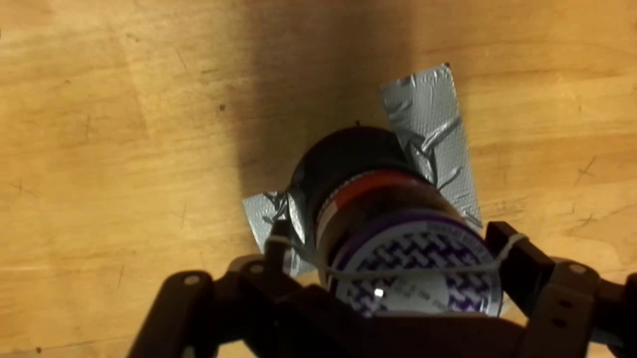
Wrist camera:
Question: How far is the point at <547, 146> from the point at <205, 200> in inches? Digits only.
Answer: 9.7

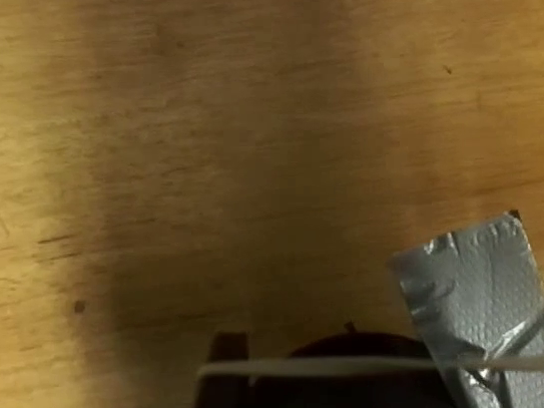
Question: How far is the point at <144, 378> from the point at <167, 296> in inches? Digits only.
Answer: 1.2

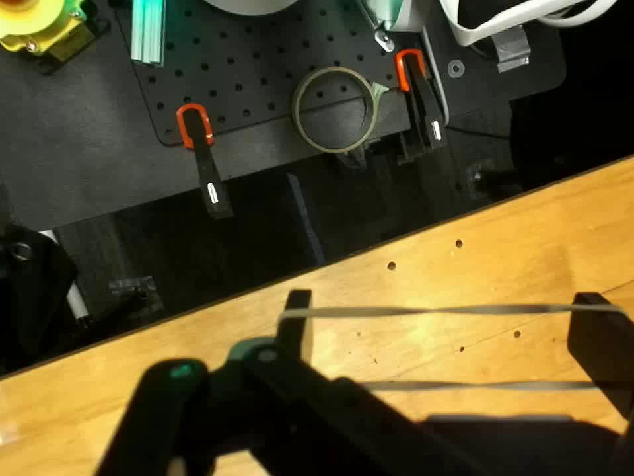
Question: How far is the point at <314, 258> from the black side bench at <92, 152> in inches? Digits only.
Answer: 43.2

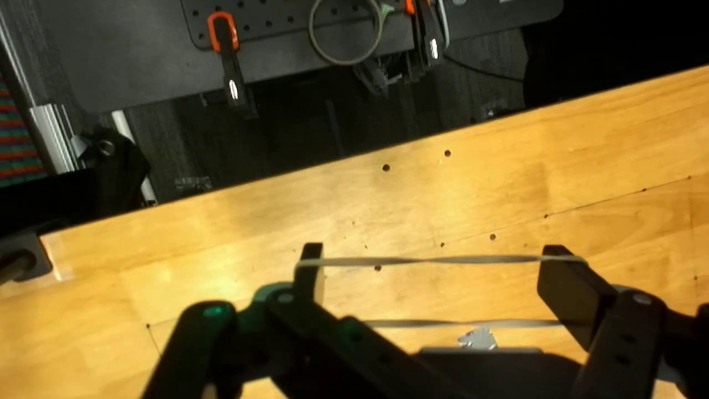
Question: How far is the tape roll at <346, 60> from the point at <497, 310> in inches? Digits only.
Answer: 15.3

